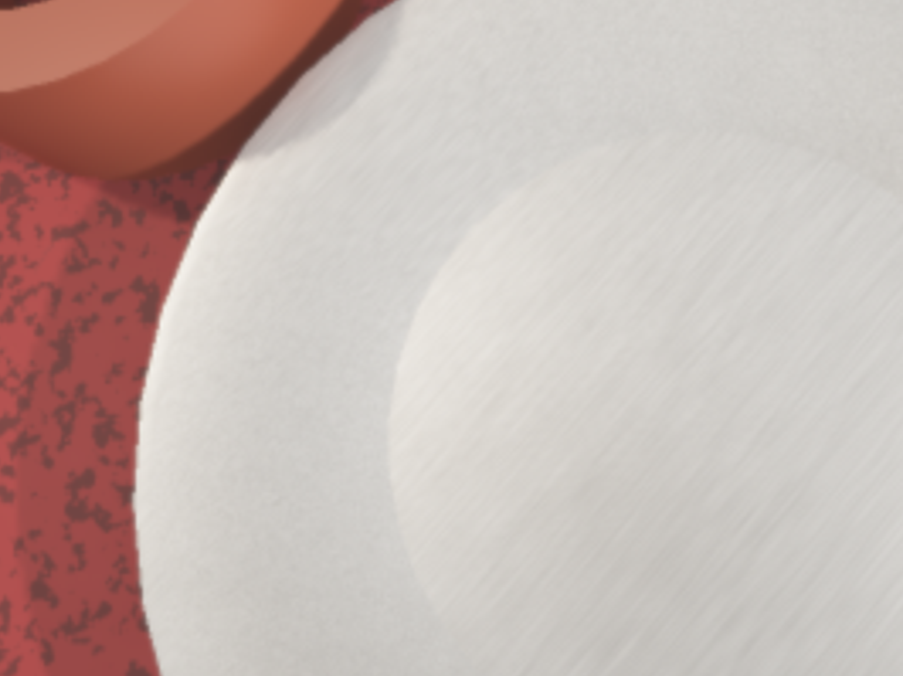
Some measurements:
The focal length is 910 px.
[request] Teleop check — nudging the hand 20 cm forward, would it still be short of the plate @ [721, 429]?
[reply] No
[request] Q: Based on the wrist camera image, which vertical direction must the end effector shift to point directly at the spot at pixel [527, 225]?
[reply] up
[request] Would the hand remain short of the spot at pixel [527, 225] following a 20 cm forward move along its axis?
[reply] No
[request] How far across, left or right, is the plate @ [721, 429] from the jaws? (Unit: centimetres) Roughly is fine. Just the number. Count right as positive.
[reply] +4
